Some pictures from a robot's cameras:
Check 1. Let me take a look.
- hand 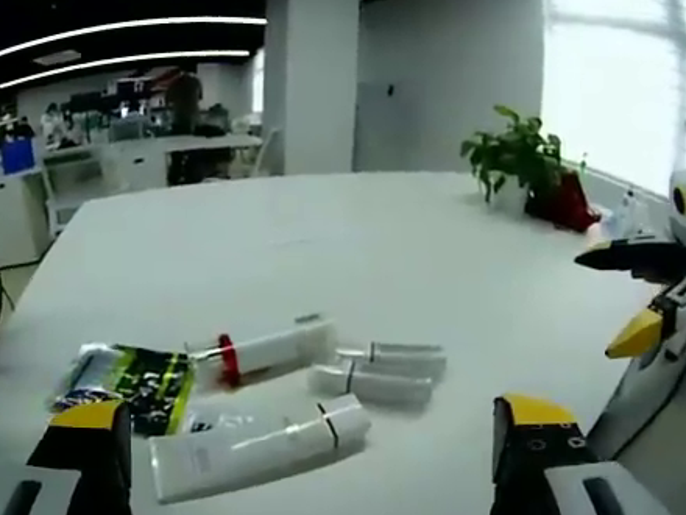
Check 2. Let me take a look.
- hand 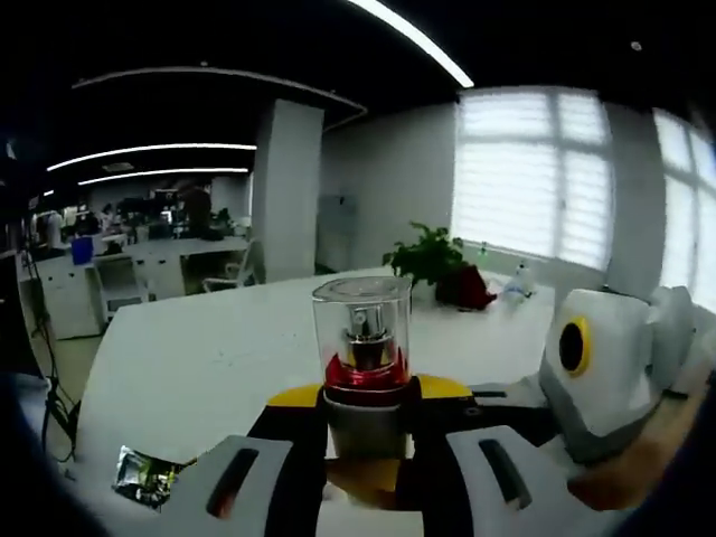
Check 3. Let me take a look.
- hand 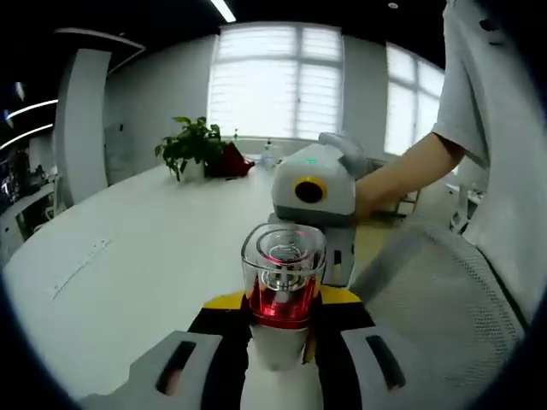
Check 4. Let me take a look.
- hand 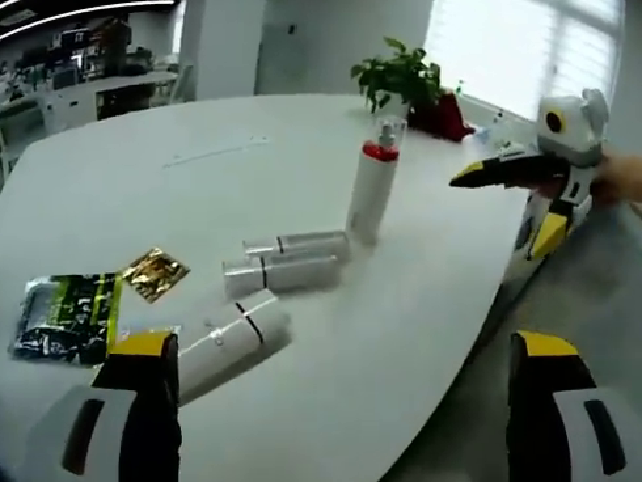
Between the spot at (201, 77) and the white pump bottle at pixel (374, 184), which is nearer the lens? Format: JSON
{"estimate": "white pump bottle at pixel (374, 184)"}
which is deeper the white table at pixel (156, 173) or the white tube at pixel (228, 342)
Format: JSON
{"estimate": "white table"}
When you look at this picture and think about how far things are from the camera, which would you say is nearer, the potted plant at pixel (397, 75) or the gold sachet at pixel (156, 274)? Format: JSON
{"estimate": "gold sachet"}
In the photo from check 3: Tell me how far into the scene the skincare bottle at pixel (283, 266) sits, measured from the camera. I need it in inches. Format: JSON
{"estimate_in": 3.0}
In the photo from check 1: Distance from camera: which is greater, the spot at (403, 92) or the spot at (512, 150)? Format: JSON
{"estimate": "spot at (403, 92)"}
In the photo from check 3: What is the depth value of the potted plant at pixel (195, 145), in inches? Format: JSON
{"estimate_in": 30.6}
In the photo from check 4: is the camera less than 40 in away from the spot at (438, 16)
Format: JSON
{"estimate": false}
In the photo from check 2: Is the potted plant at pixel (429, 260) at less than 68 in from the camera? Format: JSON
{"estimate": true}
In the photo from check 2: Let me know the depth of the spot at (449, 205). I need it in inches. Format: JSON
{"estimate_in": 97.0}
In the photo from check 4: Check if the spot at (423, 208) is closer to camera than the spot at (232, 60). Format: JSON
{"estimate": true}
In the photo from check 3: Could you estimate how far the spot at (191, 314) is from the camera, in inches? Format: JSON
{"estimate_in": 9.0}
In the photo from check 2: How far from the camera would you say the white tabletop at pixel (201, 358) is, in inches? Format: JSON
{"estimate_in": 20.3}
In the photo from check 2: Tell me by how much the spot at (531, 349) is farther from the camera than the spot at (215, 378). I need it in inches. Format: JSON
{"estimate_in": 7.3}
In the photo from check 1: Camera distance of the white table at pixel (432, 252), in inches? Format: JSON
{"estimate_in": 26.3}
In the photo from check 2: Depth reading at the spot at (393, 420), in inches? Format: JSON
{"estimate_in": 3.1}
